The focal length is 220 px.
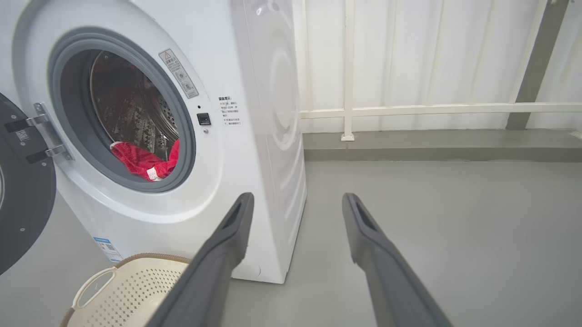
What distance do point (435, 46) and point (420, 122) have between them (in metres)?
0.377

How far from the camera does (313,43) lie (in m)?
1.140

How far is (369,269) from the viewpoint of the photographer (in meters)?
0.078

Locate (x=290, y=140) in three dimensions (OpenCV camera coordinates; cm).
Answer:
(-0.1, -11.9, 63.2)

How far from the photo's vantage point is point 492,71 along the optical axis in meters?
1.024

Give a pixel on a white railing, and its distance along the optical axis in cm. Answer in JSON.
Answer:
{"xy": [432, 109], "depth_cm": 112.1}

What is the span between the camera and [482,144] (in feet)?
3.402

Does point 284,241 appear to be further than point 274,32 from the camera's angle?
Yes

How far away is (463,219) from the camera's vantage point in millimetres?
740

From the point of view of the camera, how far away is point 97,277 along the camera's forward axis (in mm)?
506

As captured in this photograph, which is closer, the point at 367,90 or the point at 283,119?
the point at 283,119

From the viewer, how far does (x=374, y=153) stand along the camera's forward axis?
1155mm

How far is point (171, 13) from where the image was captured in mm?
300

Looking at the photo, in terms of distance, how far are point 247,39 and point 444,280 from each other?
696mm

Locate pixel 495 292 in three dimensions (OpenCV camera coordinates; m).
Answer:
(0.494, 0.266, 0.517)

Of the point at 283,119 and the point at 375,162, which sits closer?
the point at 283,119

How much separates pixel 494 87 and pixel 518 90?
110mm

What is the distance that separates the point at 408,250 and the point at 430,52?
0.968 m
